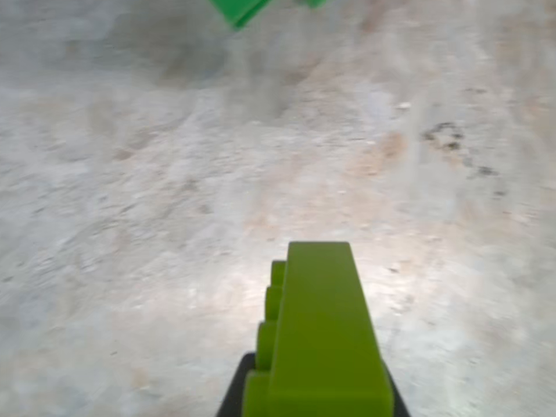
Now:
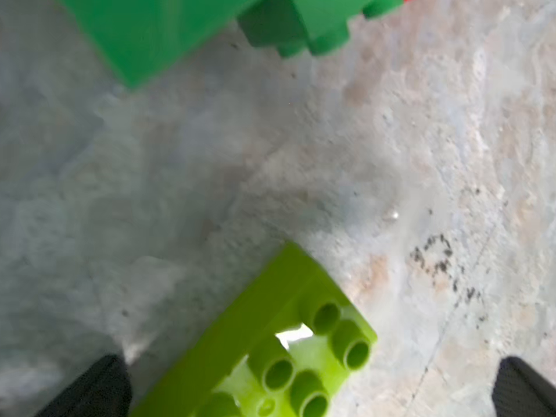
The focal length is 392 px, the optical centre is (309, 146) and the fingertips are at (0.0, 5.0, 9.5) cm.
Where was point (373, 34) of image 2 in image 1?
out of view
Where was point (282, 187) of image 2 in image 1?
[323, 85]
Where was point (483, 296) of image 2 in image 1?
[499, 175]
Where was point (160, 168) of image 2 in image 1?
[256, 75]
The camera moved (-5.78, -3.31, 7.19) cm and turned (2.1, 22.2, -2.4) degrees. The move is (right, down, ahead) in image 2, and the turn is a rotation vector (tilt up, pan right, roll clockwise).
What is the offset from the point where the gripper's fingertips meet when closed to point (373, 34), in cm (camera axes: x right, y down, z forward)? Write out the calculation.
Same point in image 1: out of view, so can't triangulate
Estimated depth ≈ 11.7 cm
Right of the camera ≈ 1.9 cm
Down from the camera ≈ -3.1 cm
From the fingertips = (right, down, depth) − fingertips = (1.9, -3.1, 11.7) − (0.0, 5.0, 9.5) = (1.9, -8.1, 2.2) cm
If I closed now, would that point be between the fingertips? no
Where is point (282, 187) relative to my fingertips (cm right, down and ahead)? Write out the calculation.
Same point in image 1: (323, 85)
Lens distortion: small
Corrected for the turn = (323, 85) rotated by (-2.1, -22.2, 2.4) degrees = (168, 94)
Shift in x = 168 − 282 = -114 px
Pixels from centre = 168 − 309 = -141 px
Depth = (focal length × move right − pixels from centre × move ahead) / shift = (392 × (-5.78) − (-141) × 7.19) / (-114) = (-2265.76 − (-1013.79)) / (-114) = -1251.97 / (-114) = 11.0 cm
Right of the camera = (x − centre x) × depth / focal length = (282 − 309) × 11.0 / 392 = -0.8 cm
Down from the camera = (y − centre y) × depth / focal length = (187 − 146) × 11.0 / 392 = 1.2 cm
From the fingertips = (right, down, depth) − fingertips = (-0.8, 1.2, 11.0) − (0.0, 5.0, 9.5) = (-0.8, -3.8, 1.5) cm
If I closed now, would that point be between the fingertips? no
